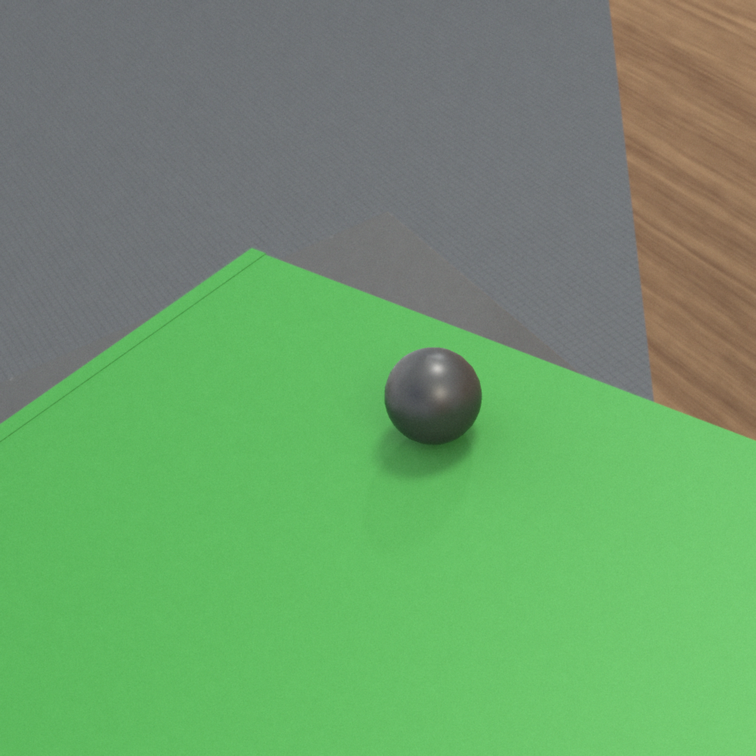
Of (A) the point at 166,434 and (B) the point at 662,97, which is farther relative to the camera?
(B) the point at 662,97

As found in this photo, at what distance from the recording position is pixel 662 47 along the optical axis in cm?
121.3

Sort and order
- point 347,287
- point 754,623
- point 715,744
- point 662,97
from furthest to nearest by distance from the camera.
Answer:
1. point 662,97
2. point 347,287
3. point 754,623
4. point 715,744

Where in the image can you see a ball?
(432, 395)

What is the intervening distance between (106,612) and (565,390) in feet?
0.684

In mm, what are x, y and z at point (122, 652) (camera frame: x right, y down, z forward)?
(-95, 102, 571)

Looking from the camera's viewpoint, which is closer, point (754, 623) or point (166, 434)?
point (754, 623)

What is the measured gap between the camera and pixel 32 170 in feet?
10.885

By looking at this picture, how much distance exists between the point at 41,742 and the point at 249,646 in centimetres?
8.1

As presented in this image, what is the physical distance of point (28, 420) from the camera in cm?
70.1

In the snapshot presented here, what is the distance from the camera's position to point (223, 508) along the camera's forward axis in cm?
62.5

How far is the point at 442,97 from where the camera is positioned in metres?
3.213

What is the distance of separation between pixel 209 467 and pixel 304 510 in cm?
5.6

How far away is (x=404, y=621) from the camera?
0.555 metres

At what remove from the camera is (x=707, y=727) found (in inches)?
19.38

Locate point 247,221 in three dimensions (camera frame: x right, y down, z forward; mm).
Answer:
(-252, -303, 2963)

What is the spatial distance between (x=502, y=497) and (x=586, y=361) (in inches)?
72.12

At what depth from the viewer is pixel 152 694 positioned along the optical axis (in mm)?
551
